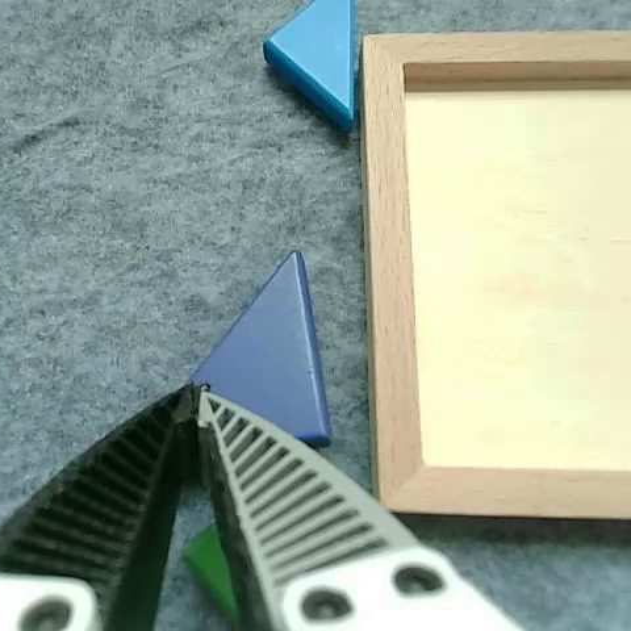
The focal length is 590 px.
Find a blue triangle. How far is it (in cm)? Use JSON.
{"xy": [312, 51], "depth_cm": 15.8}
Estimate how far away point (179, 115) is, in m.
0.17
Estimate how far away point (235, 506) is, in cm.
9.3
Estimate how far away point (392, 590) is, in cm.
7.3
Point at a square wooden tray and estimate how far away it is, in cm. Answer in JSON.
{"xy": [508, 141], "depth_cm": 15.4}
